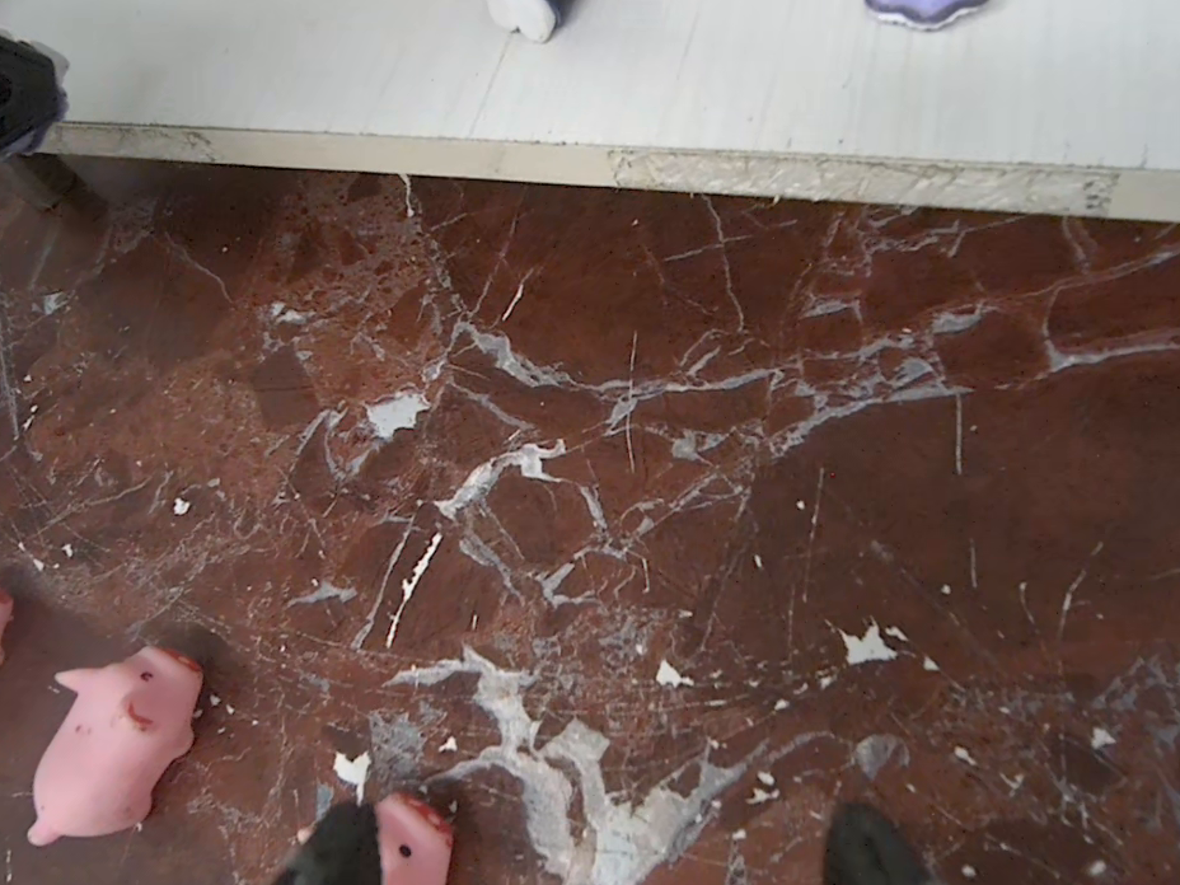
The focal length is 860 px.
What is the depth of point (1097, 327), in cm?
23.6
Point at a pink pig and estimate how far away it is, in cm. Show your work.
Pixel: (117, 745)
Endpoints: (54, 737), (171, 761)
Size in the image = sqrt((171 - 54)^2 + (761 - 737)^2) = 119 px
Real size ≈ 3.1 cm
Depth = focal length * real size / size in the image = 860 * 3.1 / 119 = 22.4 cm
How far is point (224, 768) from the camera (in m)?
0.241
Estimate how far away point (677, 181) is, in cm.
22.9
